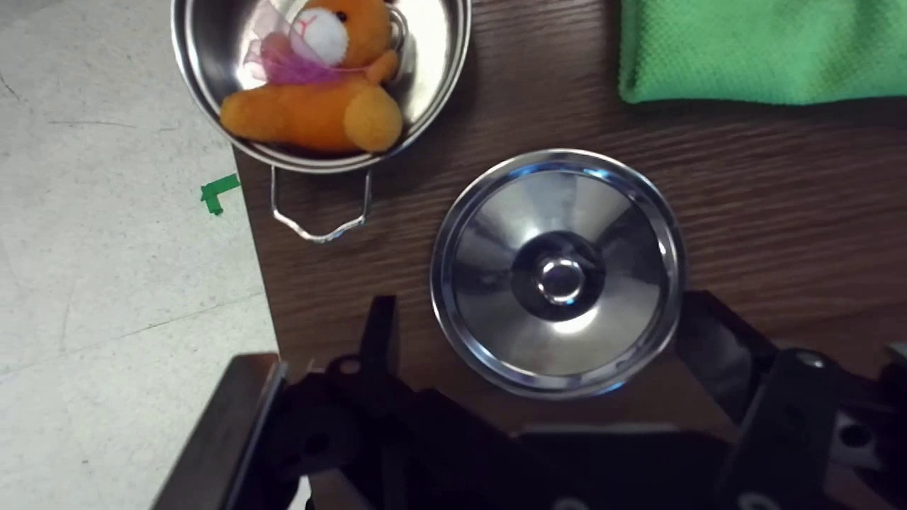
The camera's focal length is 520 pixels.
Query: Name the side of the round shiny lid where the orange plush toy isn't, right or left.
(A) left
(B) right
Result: B
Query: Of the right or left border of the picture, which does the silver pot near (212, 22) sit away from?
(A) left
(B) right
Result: B
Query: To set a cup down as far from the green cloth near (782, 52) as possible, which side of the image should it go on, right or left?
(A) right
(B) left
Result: B
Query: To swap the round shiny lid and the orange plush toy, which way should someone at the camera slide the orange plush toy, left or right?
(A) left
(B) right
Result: B
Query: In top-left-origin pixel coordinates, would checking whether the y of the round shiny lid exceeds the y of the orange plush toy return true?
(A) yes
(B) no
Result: A
